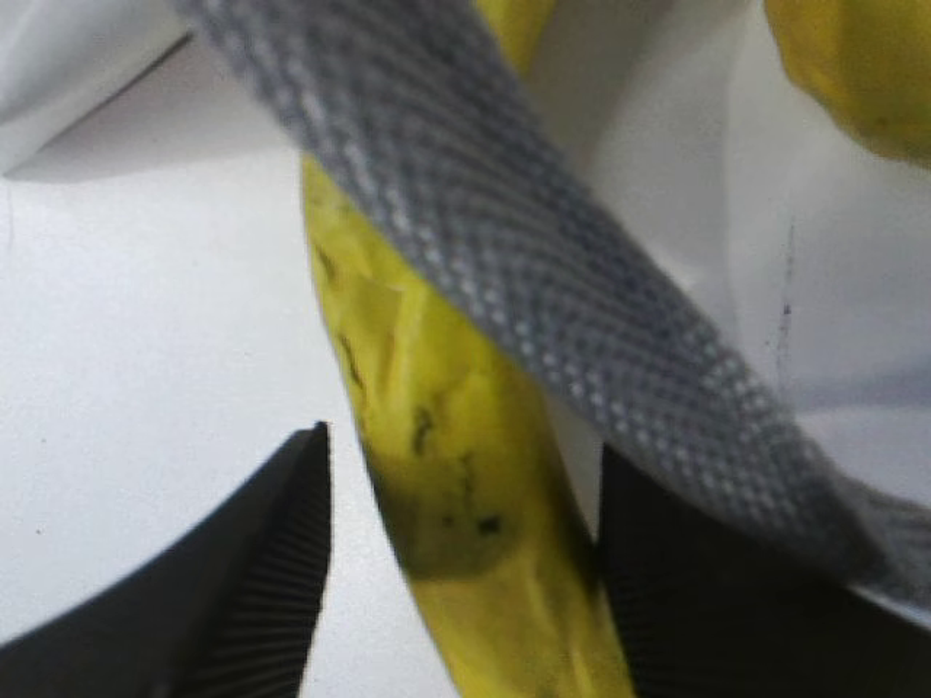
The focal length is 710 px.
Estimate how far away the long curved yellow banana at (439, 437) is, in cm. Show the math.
True size: about 2.8 cm
Endpoints: (367, 462), (543, 403)
Size in the image = sqrt((543 - 367)^2 + (462 - 403)^2) = 186 px
Depth = focal length * true size / size in the image = 710 * 2.8 / 186 = 10.7 cm
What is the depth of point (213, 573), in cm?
7.6
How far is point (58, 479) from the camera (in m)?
0.184
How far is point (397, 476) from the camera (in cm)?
10.7
